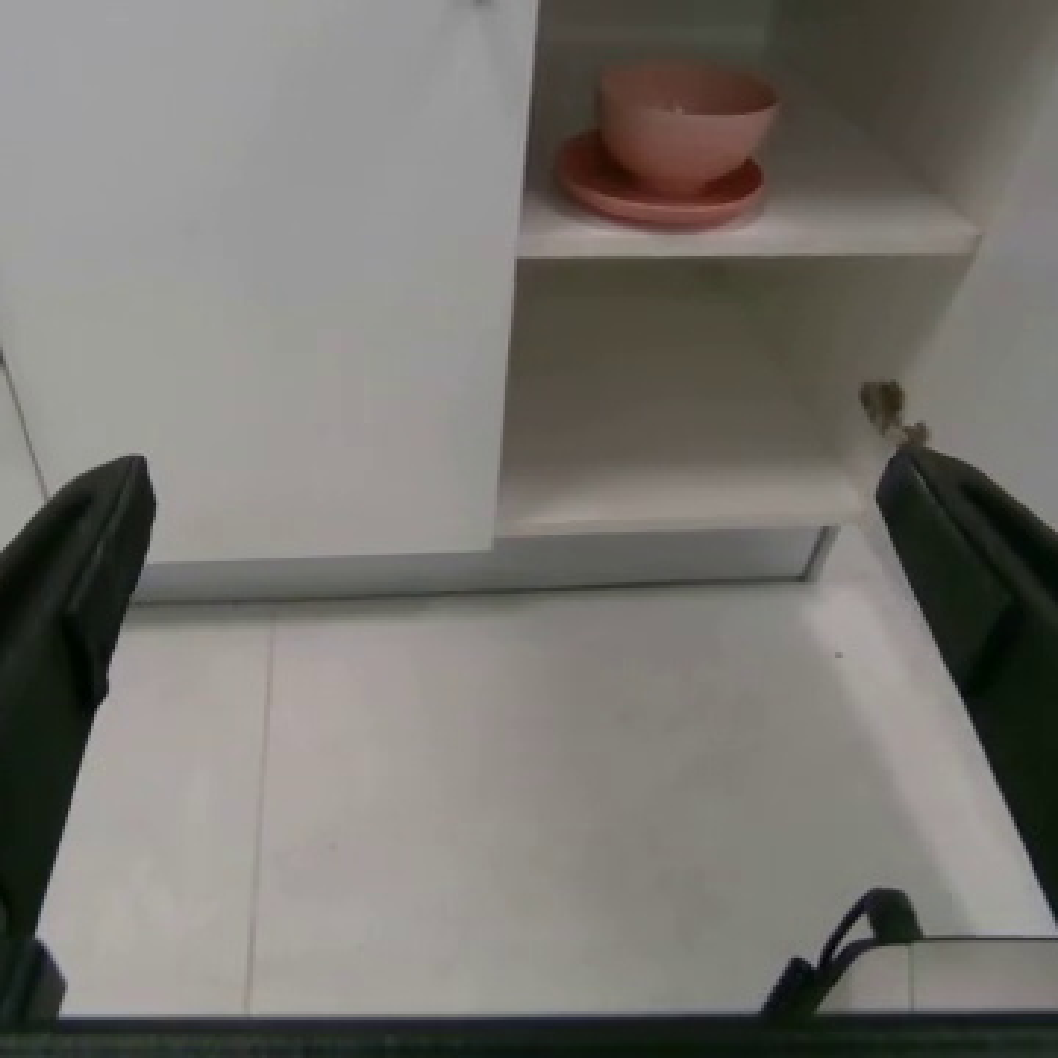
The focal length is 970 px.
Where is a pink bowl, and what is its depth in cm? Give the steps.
Pixel: (671, 133)
Opposite edges: (601, 127), (768, 127)
Span in pixels = 768 - 601 = 167 px
Physical span ≈ 12.7 cm
Distance = focal length × physical span / span in pixels = 970 × 12.7 / 167 = 73.8 cm
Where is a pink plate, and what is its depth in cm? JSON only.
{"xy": [592, 177], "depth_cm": 77.0}
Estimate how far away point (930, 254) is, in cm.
82.5
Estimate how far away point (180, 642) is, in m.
0.93
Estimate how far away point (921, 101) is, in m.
0.82
